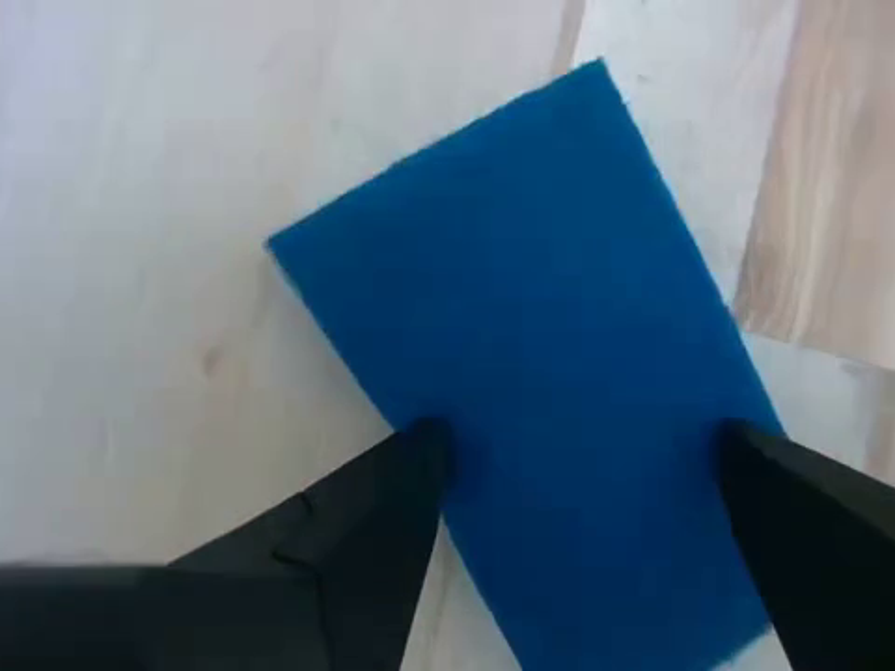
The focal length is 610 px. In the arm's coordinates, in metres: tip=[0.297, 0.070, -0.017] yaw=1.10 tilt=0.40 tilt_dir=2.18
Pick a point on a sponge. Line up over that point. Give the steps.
Sponge: at (541, 373)
Spot straight below the gripper: (580, 439)
Offset right in the picture ≈ -0.010 m
Offset up in the picture ≈ 0.013 m
Picture right, in the arm's axes = (cos(yaw), sin(yaw)) = (cos(1.10), sin(1.10)) = (0.454, 0.891)
Picture up, in the arm's axes = (-sin(yaw), cos(yaw)) = (-0.891, 0.454)
Move = offset right × picture right + offset up × picture up = -0.010 × (0.454, 0.891) + 0.013 × (-0.891, 0.454) = (-0.016, -0.003) m
New position = tip + move = (0.297, 0.070) + (-0.016, -0.003) = (0.281, 0.067) m
Length of the move = √((-0.016)² + (-0.003)²) = 0.016 m
Lined up before moving (within 0.02 m)? 0.016 < 0.02, so yes
